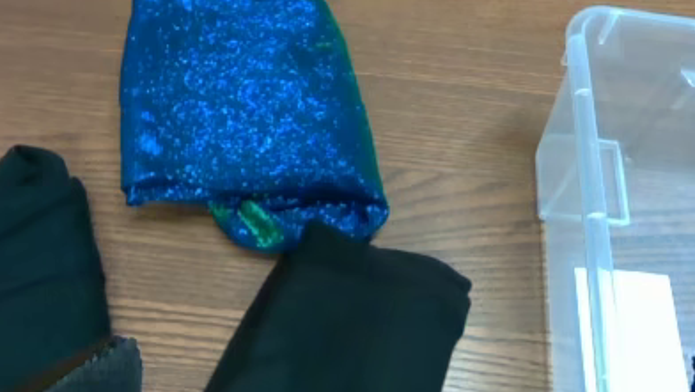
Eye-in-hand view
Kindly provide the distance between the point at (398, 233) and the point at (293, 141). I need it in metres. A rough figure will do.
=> 0.10 m.
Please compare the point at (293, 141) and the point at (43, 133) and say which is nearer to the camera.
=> The point at (293, 141).
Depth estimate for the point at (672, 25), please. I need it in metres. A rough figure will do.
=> 0.35 m.
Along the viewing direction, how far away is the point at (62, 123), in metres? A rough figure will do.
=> 0.47 m.
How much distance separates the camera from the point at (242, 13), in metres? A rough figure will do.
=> 0.43 m.
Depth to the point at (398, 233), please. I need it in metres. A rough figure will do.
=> 0.43 m.
